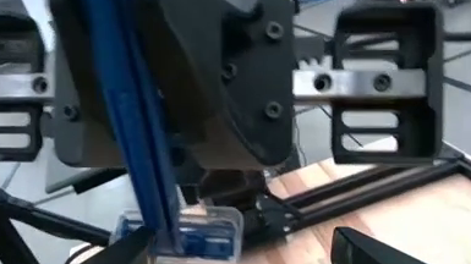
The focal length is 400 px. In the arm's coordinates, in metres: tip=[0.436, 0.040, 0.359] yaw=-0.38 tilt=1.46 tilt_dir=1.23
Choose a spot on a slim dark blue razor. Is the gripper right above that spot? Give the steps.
Slim dark blue razor: pixel (136, 124)
Going straight down, the gripper lands at: (246, 241)
Gap right in the image ≈ -0.015 m
Gap up in the image ≈ -0.002 m
Image right, in the arm's axes = (cos(yaw), sin(yaw)) = (cos(-0.38), sin(-0.38)) = (0.929, -0.371)
Image up, in the arm's axes = (-sin(yaw), cos(yaw)) = (0.371, 0.929)
Move = gap right × image right + gap up × image up = -0.015 × (0.929, -0.371) + (-0.002) × (0.371, 0.929) = (-0.015, 0.004) m
New position = tip + move = (0.436, 0.040) + (-0.015, 0.004) = (0.421, 0.044) m
Length of the move = √((-0.015)² + 0.004²) = 0.016 m
Lined up (within 0.02 m)? 0.016 < 0.02, so yes
